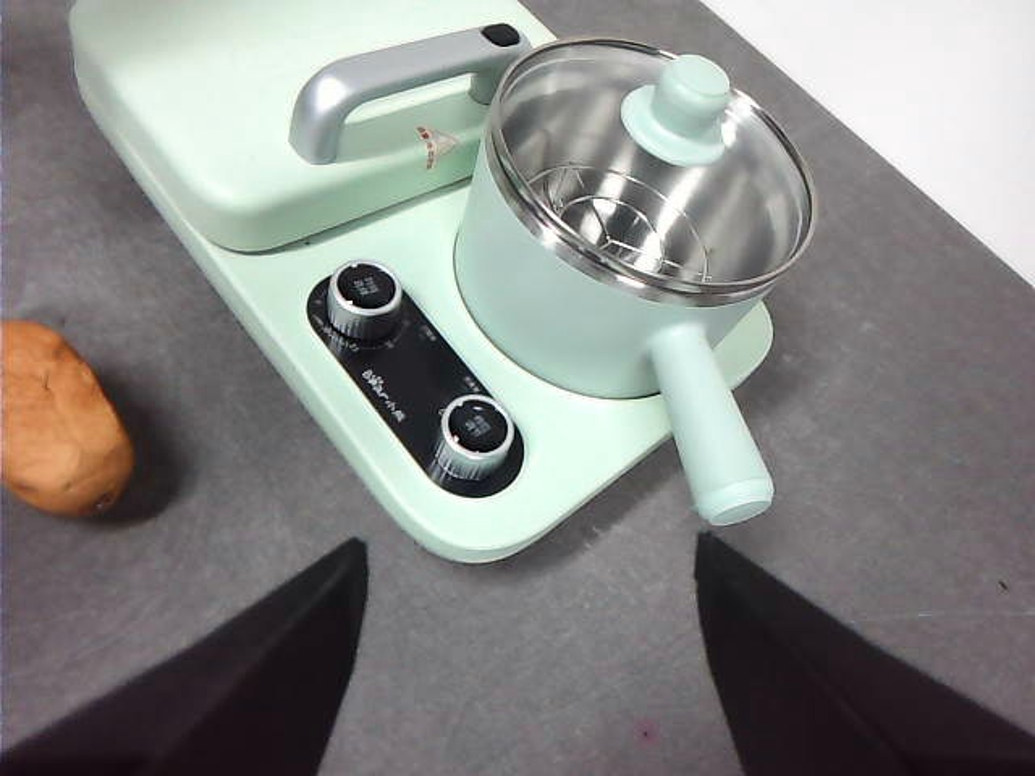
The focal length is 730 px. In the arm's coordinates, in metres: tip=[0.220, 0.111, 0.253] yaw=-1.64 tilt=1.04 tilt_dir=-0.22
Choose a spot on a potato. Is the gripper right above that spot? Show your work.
Potato: pixel (67, 443)
Going straight down, the gripper lands: below the image
Gap right in the image ≈ -0.146 m
Gap up in the image ≈ 0.107 m
Image right, in the arm's axes = (cos(yaw), sin(yaw)) = (cos(-1.64), sin(-1.64)) = (-0.069, -0.998)
Image up, in the arm's axes = (-sin(yaw), cos(yaw)) = (0.998, -0.069)
Move = gap right · image right + gap up · image up = -0.146 · (-0.069, -0.998) + 0.107 · (0.998, -0.069) = (0.117, 0.138) m
Target = tip + move = (0.220, 0.111) + (0.117, 0.138) = (0.337, 0.249) m
Length of the move = √(0.117² + 0.138²) = 0.181 m
Lined up (within 0.02 m)? 0.181 ≥ 0.02, so no
